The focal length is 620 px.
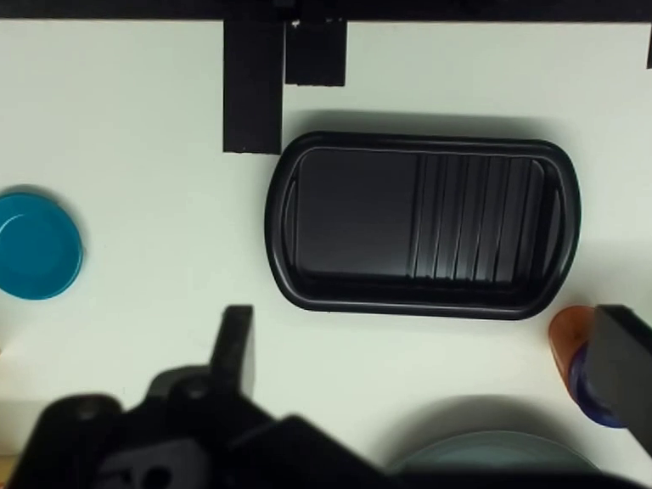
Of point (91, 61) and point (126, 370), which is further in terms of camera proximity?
point (126, 370)

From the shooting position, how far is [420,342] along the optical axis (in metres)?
0.58

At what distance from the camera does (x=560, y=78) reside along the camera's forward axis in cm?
51.1

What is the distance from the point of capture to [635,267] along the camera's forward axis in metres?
0.55

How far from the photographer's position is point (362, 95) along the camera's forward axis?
1.693 ft

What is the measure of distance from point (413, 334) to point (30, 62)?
0.41 m

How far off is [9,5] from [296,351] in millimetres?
845

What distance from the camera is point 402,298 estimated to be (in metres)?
0.54

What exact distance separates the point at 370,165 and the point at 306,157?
55mm

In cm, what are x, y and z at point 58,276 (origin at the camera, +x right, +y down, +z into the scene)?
(-24.3, 2.9, 55.6)

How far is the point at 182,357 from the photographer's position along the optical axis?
1.917 ft

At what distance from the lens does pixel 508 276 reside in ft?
1.82

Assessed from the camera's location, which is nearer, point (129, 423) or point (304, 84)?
point (129, 423)

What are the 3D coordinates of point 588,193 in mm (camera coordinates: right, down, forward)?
(221, -43, 536)

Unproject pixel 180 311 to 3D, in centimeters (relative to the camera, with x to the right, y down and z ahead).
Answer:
(-13.5, 6.2, 57.1)

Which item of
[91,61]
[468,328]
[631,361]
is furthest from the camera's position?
[468,328]

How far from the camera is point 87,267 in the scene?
56.0 cm

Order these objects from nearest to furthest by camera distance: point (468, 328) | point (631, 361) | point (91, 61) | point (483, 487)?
1. point (483, 487)
2. point (631, 361)
3. point (91, 61)
4. point (468, 328)

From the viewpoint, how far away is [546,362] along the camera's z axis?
58.0 cm

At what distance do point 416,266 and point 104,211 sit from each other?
0.920 ft

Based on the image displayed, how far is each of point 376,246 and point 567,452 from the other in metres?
0.25

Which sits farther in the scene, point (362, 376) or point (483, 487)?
point (362, 376)

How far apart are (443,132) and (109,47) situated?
0.29 m
